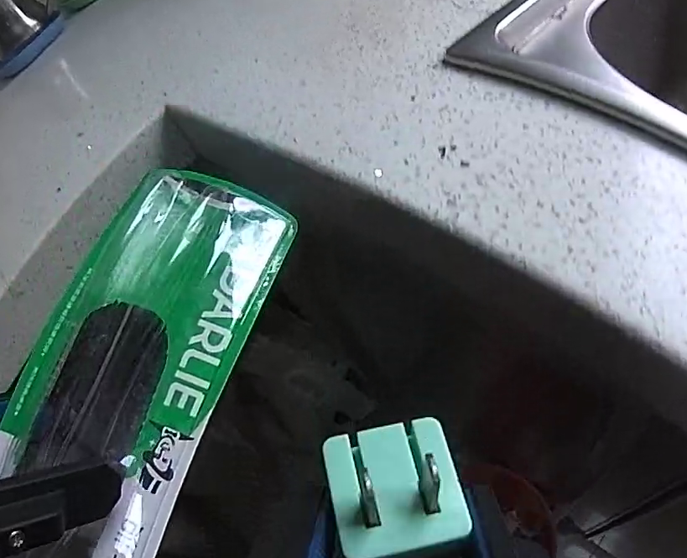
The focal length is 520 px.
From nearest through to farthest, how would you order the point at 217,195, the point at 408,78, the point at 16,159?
the point at 217,195 < the point at 408,78 < the point at 16,159

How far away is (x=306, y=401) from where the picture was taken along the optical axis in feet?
2.62

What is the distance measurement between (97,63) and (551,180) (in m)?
0.40

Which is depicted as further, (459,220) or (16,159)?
(16,159)

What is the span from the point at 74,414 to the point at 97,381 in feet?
0.05

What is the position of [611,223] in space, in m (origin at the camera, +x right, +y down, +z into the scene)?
(0.097, -0.023, 0.169)

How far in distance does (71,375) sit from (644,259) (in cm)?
20.3

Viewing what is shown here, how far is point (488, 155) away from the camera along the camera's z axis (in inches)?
7.93

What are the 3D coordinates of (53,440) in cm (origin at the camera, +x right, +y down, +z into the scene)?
(-10.0, 5.0, 14.7)

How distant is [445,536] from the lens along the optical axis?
9.2 centimetres

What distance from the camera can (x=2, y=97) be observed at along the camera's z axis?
18.54 inches

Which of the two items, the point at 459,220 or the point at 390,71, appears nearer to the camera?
the point at 459,220

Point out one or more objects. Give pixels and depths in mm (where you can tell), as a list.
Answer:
- mint-green plug adapter (394, 506): 100 mm
- kettle (13, 15)

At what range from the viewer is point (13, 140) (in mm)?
382

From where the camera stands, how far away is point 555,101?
0.21 m

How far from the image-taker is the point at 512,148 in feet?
0.66

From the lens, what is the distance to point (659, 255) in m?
0.16
